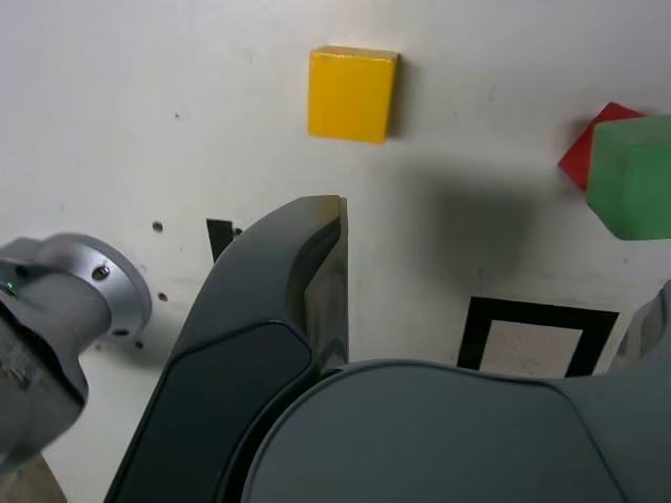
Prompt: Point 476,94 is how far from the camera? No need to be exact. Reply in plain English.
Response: The depth of point 476,94 is 22 cm.

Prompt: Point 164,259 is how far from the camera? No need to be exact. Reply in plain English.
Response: The depth of point 164,259 is 31 cm.

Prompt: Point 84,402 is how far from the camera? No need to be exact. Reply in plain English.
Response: The depth of point 84,402 is 29 cm.

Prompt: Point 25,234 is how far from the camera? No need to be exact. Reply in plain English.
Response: The depth of point 25,234 is 32 cm.

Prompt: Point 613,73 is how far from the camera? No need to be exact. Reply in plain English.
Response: The depth of point 613,73 is 20 cm.

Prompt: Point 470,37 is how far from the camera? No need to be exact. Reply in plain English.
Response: The depth of point 470,37 is 21 cm.

